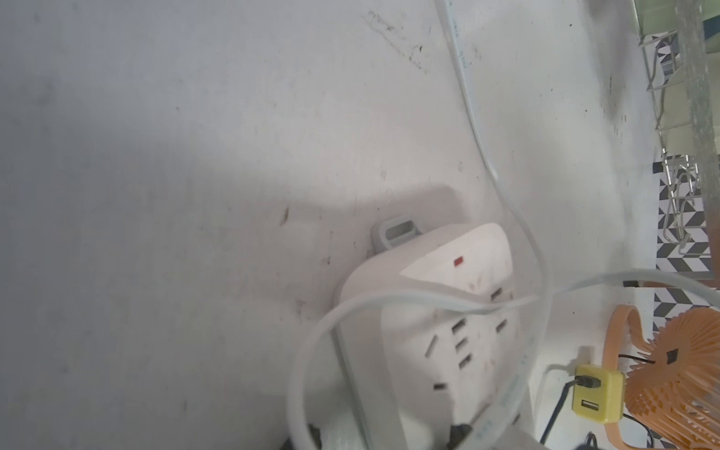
How far is point column 448, row 5 from where the picture was taken? Give it in m. Return JSON.
Answer:
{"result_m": 0.160}
How far back from the lens is point column 220, row 17? Give it in m. Return JSON.
Answer:
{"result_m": 0.087}
in the picture how much farther away point column 382, row 232 is than point column 20, row 381
Give it in m. Return JSON.
Answer:
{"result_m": 0.058}
